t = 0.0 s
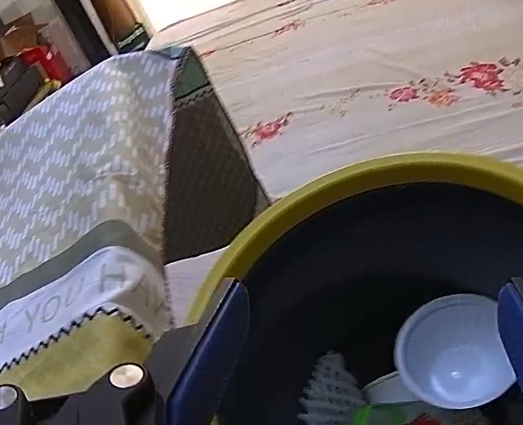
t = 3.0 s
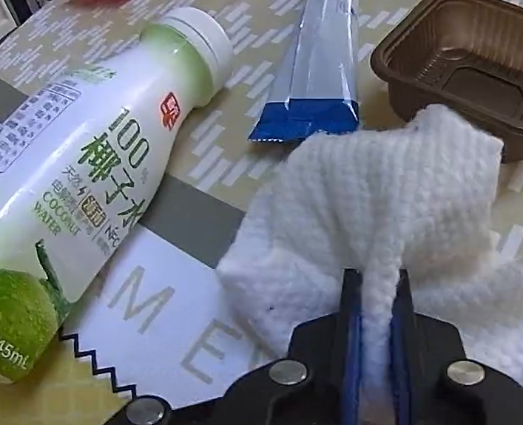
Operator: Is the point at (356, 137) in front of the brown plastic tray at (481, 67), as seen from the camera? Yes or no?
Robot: yes
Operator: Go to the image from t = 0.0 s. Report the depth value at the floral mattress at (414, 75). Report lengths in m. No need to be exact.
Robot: 1.14 metres
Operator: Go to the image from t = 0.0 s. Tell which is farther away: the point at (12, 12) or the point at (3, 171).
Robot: the point at (12, 12)
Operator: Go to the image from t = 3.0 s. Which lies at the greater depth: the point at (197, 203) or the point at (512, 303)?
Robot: the point at (197, 203)
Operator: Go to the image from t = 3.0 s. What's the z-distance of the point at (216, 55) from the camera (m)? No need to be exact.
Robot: 0.17 metres
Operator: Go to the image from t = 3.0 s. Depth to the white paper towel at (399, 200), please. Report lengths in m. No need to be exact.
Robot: 0.12 metres
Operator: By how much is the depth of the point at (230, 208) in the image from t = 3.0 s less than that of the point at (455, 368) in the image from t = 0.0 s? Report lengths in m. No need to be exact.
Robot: 0.14 metres
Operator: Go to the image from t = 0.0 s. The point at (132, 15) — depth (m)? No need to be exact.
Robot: 2.65 metres
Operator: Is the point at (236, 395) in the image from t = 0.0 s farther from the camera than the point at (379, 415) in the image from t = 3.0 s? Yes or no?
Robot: yes
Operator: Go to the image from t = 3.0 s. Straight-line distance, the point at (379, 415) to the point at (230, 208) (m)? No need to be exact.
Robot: 0.09 metres
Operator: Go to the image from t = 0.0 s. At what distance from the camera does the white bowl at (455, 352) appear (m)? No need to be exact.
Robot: 0.30 metres
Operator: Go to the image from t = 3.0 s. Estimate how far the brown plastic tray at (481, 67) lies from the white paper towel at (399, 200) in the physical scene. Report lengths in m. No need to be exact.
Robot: 0.09 metres
